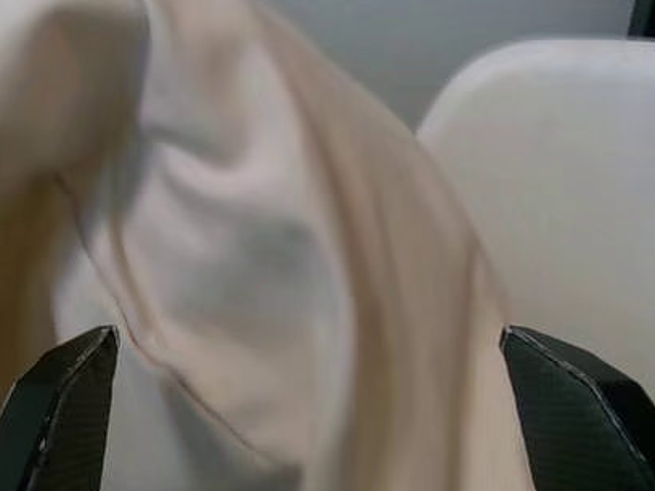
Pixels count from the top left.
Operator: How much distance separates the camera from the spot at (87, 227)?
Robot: roughly 14.2 cm
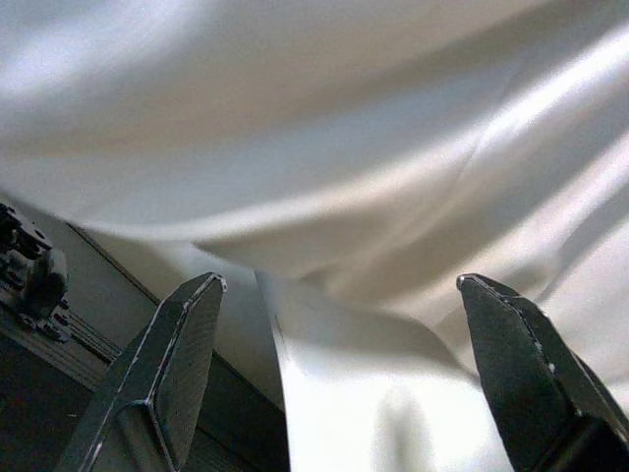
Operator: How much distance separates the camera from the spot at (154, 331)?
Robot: roughly 7.8 cm
